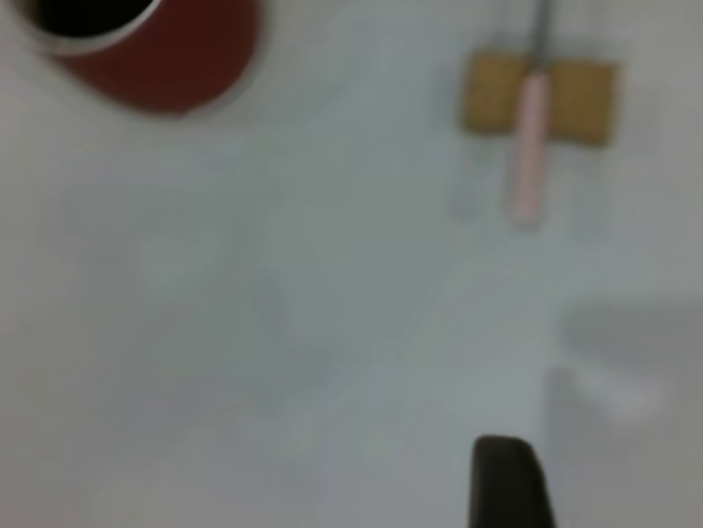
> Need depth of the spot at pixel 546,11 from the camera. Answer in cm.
43.4 centimeters from the camera.
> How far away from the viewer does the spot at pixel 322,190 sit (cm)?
The depth is 44.2 centimeters.
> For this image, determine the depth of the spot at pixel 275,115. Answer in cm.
The camera is 45.2 centimeters from the spot at pixel 275,115.
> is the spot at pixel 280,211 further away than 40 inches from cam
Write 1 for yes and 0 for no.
0
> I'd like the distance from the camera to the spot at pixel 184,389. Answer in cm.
Estimated at 44.1 centimeters.
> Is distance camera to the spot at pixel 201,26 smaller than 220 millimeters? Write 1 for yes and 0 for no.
0
